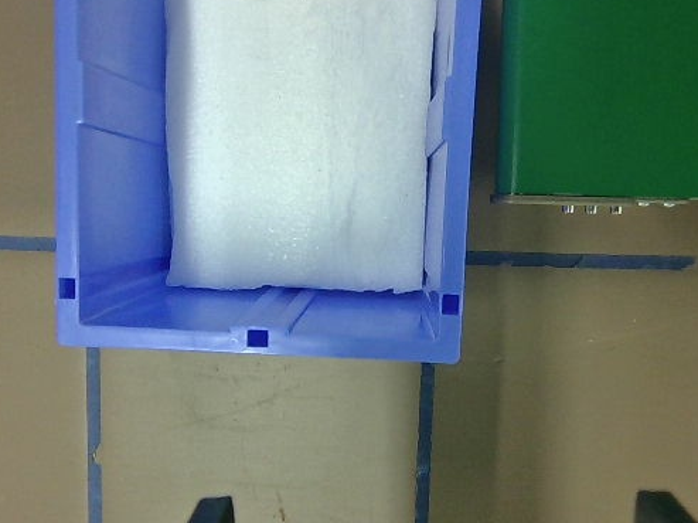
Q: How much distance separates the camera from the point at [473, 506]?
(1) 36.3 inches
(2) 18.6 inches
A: 2
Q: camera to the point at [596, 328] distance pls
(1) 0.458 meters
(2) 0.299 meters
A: 1
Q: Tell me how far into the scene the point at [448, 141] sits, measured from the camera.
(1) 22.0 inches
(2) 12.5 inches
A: 2
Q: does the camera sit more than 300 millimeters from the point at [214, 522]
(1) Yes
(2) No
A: 2
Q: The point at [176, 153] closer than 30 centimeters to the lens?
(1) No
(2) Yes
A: 1
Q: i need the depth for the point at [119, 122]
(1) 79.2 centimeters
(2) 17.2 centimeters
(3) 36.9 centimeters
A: 3
